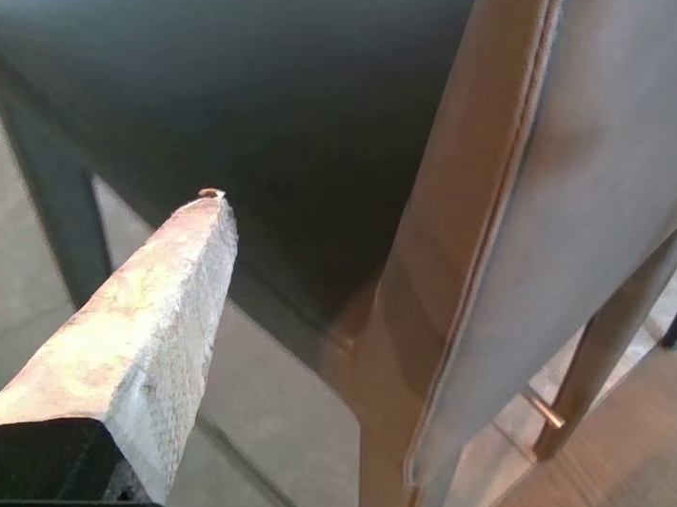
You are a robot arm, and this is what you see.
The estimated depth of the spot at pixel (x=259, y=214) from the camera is 0.34 m.
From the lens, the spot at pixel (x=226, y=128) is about 0.38 m away.
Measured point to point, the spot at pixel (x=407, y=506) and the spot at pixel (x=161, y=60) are 0.31 m apart.
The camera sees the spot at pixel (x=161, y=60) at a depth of 0.42 m.
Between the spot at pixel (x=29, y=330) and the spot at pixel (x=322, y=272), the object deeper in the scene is the spot at pixel (x=29, y=330).
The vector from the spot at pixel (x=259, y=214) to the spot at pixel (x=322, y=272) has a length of 0.05 m.
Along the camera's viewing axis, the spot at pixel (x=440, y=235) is 0.19 m out.
